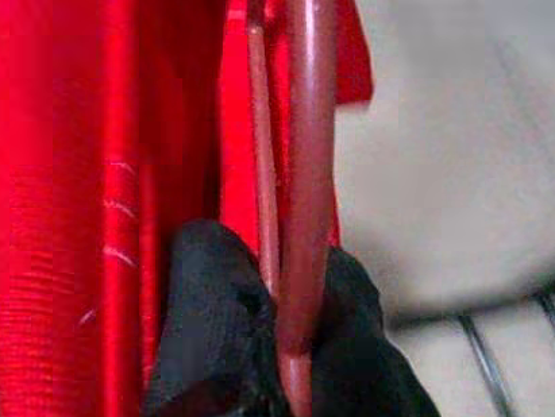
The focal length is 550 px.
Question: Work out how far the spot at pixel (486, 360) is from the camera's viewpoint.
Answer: 810 mm

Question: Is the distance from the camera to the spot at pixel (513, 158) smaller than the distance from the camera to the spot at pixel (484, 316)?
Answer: No

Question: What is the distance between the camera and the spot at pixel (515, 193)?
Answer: 943 mm

